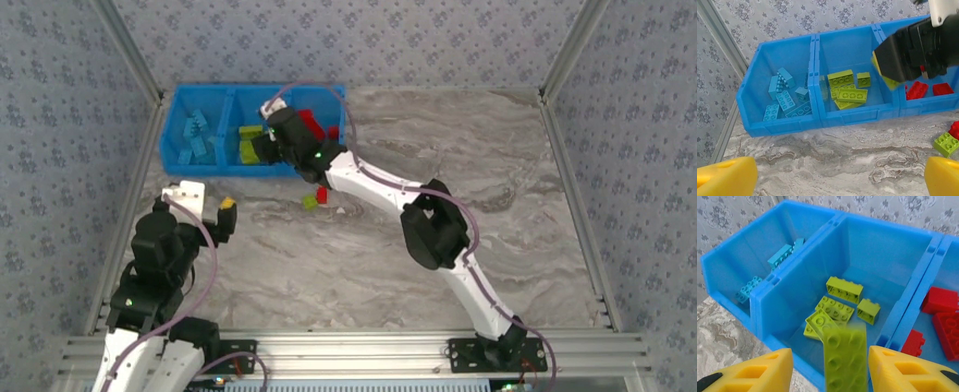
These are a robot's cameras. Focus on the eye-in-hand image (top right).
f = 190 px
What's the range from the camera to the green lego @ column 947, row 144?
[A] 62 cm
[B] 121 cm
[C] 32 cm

[C]

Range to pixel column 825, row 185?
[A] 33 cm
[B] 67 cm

[A]

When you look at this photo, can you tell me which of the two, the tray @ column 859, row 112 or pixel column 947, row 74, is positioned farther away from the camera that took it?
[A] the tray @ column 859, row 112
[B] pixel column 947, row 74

[B]

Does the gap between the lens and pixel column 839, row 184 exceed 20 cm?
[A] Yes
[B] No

[A]

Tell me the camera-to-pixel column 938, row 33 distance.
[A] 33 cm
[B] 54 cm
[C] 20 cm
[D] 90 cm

[C]

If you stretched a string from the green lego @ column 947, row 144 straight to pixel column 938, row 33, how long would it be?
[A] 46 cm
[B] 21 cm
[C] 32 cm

[B]

